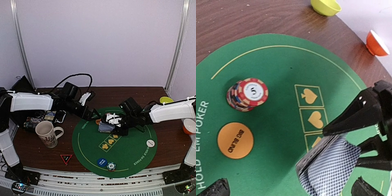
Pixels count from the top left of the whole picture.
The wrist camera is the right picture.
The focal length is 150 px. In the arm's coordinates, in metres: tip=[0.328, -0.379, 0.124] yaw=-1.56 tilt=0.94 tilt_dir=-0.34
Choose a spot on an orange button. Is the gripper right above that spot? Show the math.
Orange button: pixel (235, 140)
Spot straight below the gripper: (256, 182)
Error right in the picture ≈ -0.032 m
Error up in the picture ≈ 0.053 m
Picture right, in the arm's axes = (cos(yaw), sin(yaw)) = (cos(-1.56), sin(-1.56)) = (0.011, -1.000)
Picture up, in the arm's axes = (-sin(yaw), cos(yaw)) = (1.000, 0.011)
Move = error right · picture right + error up · picture up = -0.032 · (0.011, -1.000) + 0.053 · (1.000, 0.011) = (0.053, 0.033) m
New position = tip + move = (0.328, -0.379) + (0.053, 0.033) = (0.381, -0.346) m
Length of the move = √(0.053² + 0.033²) = 0.062 m
Lined up (within 0.02 m)? 0.062 ≥ 0.02, so no
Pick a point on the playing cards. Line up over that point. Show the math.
Playing cards: pixel (329, 173)
Spot straight below the gripper: (256, 182)
Error right in the picture ≈ 0.061 m
Error up in the picture ≈ 0.011 m
Picture right, in the arm's axes = (cos(yaw), sin(yaw)) = (cos(-1.56), sin(-1.56)) = (0.011, -1.000)
Picture up, in the arm's axes = (-sin(yaw), cos(yaw)) = (1.000, 0.011)
Move = error right · picture right + error up · picture up = 0.061 · (0.011, -1.000) + 0.011 · (1.000, 0.011) = (0.012, -0.061) m
New position = tip + move = (0.328, -0.379) + (0.012, -0.061) = (0.340, -0.440) m
Length of the move = √(0.012² + (-0.061)²) = 0.062 m
Lined up before the move (within 0.02 m)? 0.062 ≥ 0.02, so no
